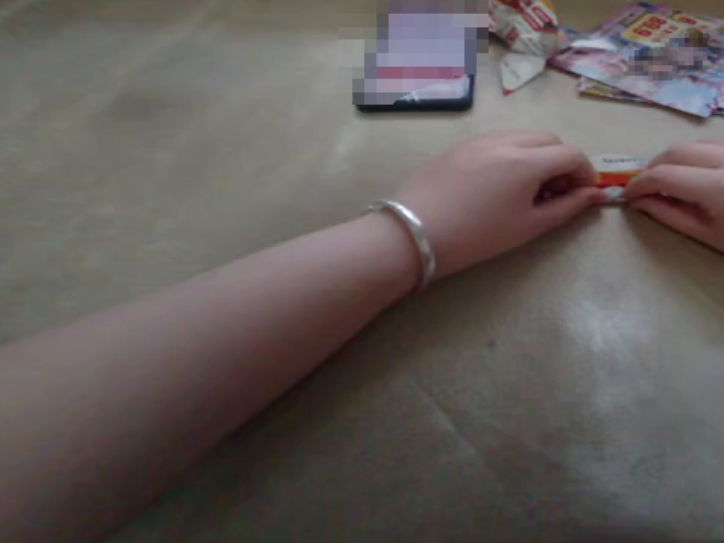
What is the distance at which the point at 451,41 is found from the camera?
36.9 centimetres

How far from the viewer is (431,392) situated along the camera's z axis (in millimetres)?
244

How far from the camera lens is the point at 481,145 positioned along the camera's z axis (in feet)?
0.782

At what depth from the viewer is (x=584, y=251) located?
251 mm

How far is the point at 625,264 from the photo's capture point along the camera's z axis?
24.1cm

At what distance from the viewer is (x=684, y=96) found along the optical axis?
0.889 ft

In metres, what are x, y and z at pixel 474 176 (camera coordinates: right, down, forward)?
(0.045, -0.056, 0.228)

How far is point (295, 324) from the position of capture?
232 millimetres

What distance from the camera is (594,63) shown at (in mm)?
310

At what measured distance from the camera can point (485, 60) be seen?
359mm

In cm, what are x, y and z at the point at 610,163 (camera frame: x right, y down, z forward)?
(13.6, -7.8, 26.1)

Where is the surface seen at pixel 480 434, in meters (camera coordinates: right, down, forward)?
(0.049, 0.089, 0.230)
